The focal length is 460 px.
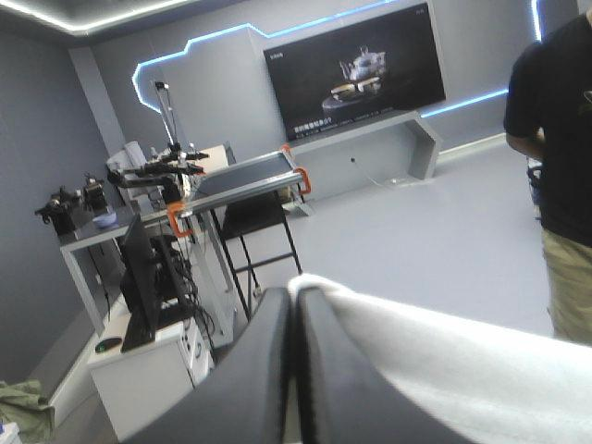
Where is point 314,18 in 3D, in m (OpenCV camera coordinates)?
(0.253, -2.021, 5.119)

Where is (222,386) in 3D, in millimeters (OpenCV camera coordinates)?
(-11, 30, 73)

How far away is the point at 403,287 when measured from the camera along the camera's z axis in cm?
300.2

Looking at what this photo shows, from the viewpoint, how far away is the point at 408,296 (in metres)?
2.89

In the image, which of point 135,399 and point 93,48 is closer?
point 135,399

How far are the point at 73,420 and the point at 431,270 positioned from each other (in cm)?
239.3

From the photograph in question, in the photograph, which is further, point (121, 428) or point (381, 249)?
point (381, 249)

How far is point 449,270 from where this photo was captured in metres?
3.05

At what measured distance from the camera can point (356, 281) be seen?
10.716ft

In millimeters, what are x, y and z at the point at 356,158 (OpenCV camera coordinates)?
(763, -482, 5410)

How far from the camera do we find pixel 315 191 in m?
5.50

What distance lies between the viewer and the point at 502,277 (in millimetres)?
2782

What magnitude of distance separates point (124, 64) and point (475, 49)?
13.088ft

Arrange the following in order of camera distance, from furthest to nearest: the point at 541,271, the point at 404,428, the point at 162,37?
the point at 162,37 > the point at 541,271 > the point at 404,428

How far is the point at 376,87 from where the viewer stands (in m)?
5.24

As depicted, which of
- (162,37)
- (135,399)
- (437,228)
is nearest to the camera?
(135,399)

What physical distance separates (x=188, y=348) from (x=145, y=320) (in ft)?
0.87

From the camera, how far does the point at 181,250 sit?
272.6cm

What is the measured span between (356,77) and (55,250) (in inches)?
138.94

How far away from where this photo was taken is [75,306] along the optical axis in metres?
3.68

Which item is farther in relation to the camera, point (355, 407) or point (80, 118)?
point (80, 118)

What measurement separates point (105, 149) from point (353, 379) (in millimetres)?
5890

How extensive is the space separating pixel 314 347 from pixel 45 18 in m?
5.21
